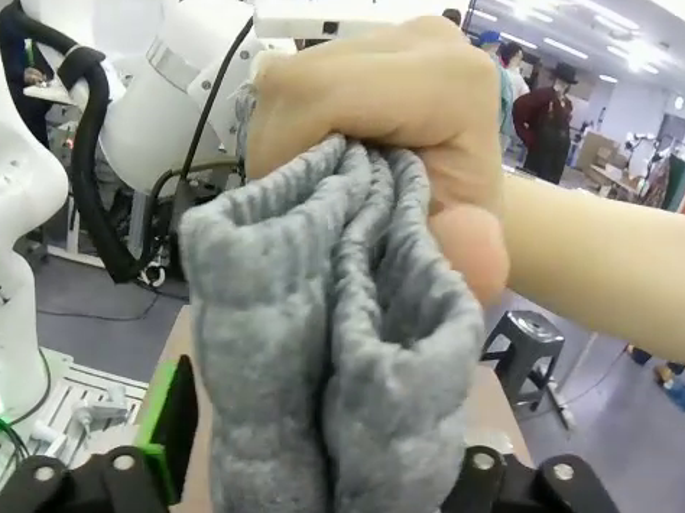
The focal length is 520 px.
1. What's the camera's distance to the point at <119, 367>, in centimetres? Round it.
roughly 190 centimetres
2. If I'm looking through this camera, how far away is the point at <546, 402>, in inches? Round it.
roughly 95 inches
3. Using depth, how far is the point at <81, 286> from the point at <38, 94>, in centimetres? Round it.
roughly 94 centimetres
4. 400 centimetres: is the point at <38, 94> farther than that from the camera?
no
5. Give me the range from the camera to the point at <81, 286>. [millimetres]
roughly 2270 millimetres
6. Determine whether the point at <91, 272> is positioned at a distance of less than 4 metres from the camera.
yes
